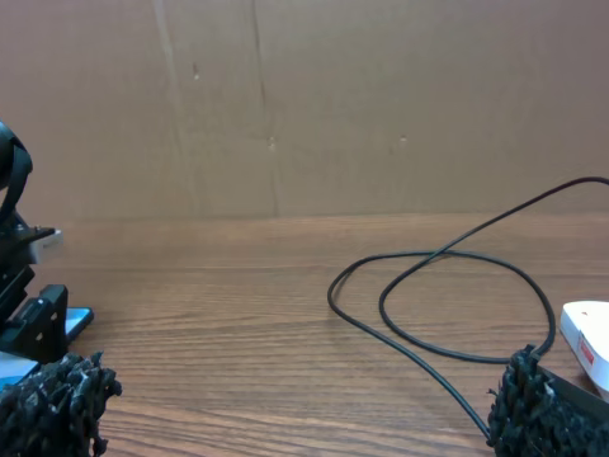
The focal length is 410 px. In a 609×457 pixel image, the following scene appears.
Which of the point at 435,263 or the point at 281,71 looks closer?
the point at 435,263

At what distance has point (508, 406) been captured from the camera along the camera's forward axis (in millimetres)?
92

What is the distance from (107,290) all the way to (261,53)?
0.370 meters

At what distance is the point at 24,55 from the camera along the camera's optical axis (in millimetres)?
628

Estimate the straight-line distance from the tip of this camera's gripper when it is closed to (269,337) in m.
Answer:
0.309

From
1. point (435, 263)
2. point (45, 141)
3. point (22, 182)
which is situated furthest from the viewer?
point (45, 141)

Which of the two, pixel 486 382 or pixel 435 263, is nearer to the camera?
pixel 486 382

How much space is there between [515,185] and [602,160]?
4.24 inches

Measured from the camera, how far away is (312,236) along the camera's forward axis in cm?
57.9

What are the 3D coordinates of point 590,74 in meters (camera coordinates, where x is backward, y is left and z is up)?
(-0.501, -0.352, 0.190)

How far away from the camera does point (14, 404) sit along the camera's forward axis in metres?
0.069

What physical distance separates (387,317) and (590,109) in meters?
0.387

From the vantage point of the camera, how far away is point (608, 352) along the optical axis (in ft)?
0.881

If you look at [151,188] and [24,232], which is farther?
[151,188]

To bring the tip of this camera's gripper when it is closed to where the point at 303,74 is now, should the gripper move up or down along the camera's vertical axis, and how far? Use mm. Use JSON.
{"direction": "up", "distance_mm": 247}

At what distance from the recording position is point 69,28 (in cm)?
59.9

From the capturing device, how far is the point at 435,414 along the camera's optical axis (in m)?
0.297

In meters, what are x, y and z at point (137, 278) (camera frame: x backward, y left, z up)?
(-0.521, 0.212, -0.063)

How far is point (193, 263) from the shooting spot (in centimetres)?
54.5

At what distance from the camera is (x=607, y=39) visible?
48.4cm

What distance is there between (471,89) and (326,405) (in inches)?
17.08

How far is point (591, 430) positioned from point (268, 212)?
0.606 meters

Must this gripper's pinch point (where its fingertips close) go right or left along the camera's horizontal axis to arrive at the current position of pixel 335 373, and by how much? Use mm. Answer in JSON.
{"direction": "right", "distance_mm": 26}

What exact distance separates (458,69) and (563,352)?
14.19 inches

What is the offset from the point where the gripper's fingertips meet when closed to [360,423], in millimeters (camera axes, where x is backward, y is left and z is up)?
(-201, -41, -106)

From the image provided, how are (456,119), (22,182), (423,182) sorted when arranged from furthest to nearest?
(423,182), (456,119), (22,182)

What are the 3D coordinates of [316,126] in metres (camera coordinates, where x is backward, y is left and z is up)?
(-0.590, -0.017, 0.147)
